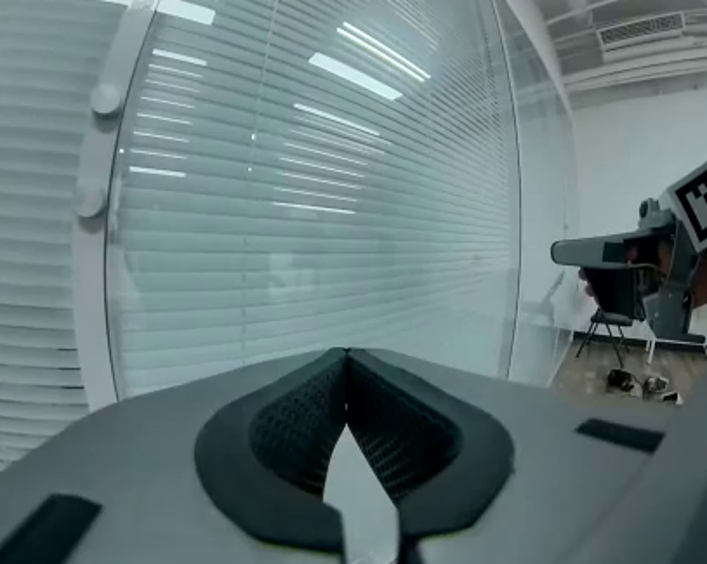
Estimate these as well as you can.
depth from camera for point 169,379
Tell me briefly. Measured from the camera, point 169,379 is 0.270 meters away.
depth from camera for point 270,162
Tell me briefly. Measured from the camera, point 270,162 is 0.297 meters away.
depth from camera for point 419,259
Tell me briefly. Measured from the camera, point 419,259 is 0.515 meters away.
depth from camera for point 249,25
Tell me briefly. Measured from the camera, point 249,25 is 0.227 meters away.
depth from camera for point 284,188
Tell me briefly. Measured from the camera, point 284,188 is 0.317 meters away.
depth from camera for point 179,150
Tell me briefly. Measured from the camera, point 179,150 is 0.227 meters away.
